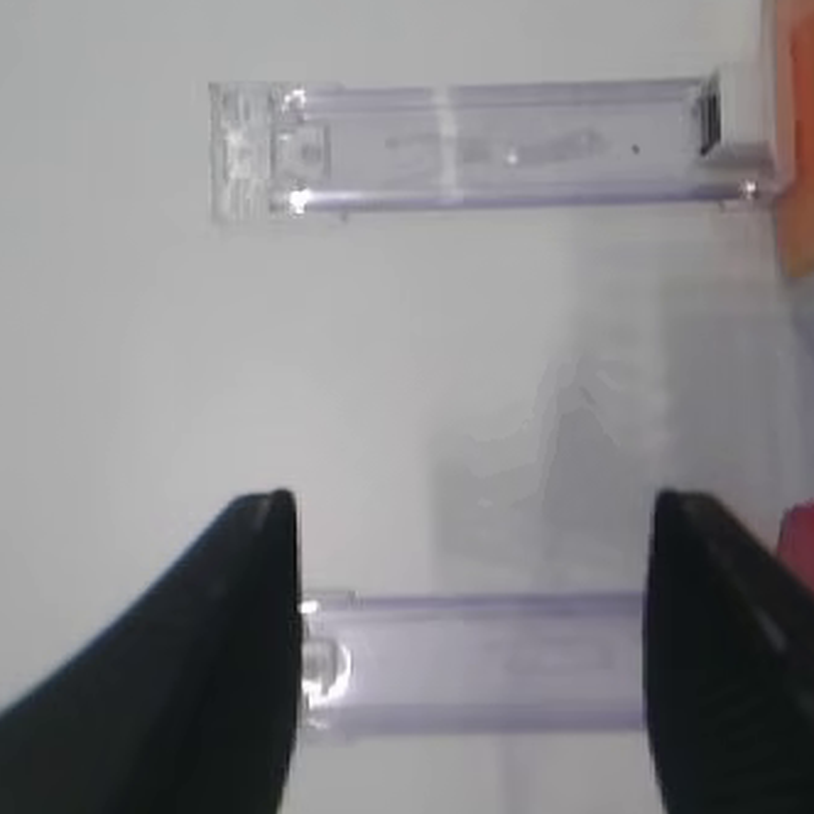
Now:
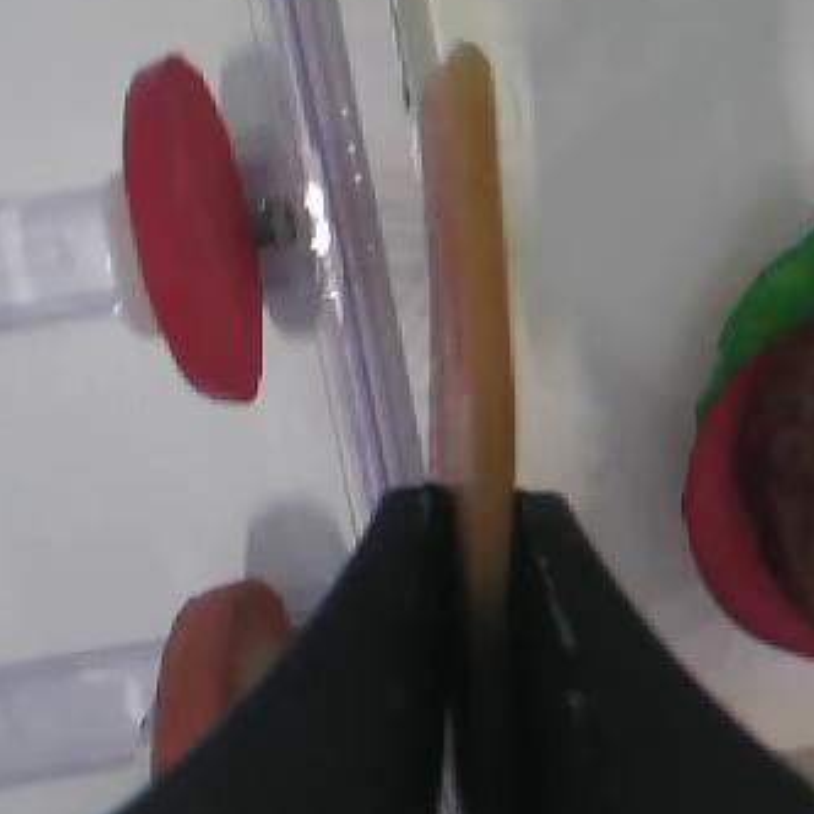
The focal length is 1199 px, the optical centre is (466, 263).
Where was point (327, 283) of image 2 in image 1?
out of view
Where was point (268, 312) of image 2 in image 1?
hidden
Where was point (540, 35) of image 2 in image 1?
out of view
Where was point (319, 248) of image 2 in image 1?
out of view
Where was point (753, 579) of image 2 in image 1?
out of view
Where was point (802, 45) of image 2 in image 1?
out of view
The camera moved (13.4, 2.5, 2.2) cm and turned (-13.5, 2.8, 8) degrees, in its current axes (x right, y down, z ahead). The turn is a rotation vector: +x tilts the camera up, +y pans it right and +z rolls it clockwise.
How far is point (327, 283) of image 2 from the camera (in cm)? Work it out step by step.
Same point in image 1: out of view, so can't triangulate
Depth by eye ≈ 31.3 cm
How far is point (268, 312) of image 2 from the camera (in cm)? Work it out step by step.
Same point in image 1: hidden, so can't triangulate
Depth by eye ≈ 31.6 cm
